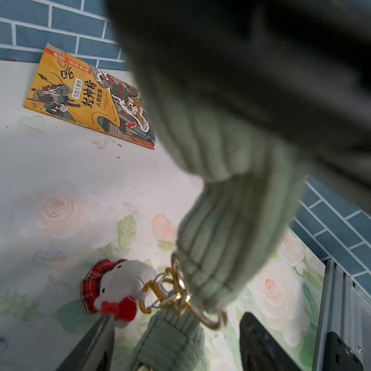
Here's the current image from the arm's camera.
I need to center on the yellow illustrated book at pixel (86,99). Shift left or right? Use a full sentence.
In the photo, the yellow illustrated book at pixel (86,99) is found to the left of the gripper.
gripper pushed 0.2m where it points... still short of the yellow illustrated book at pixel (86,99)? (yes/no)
yes
